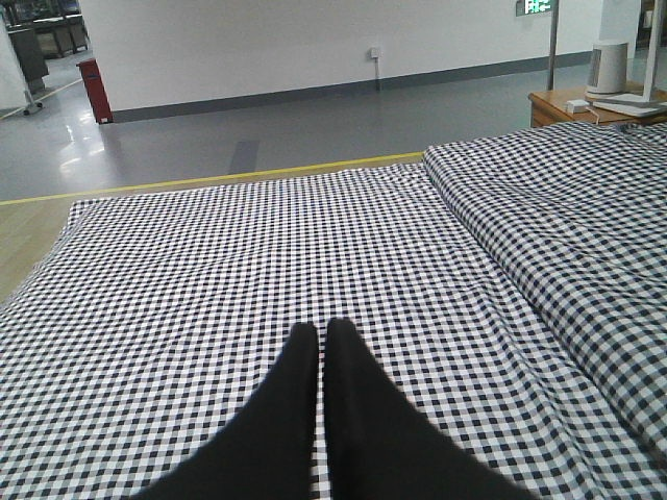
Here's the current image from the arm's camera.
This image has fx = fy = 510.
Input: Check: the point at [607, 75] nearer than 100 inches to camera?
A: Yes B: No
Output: A
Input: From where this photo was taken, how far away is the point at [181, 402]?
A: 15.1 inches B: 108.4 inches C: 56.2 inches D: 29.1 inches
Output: D
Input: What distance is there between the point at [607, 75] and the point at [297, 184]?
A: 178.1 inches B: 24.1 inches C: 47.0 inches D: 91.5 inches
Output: C
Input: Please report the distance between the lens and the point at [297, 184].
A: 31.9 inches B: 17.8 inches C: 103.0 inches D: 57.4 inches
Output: D
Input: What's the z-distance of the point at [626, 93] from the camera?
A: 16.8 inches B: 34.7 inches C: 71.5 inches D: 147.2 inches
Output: C
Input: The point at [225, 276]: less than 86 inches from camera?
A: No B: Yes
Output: B
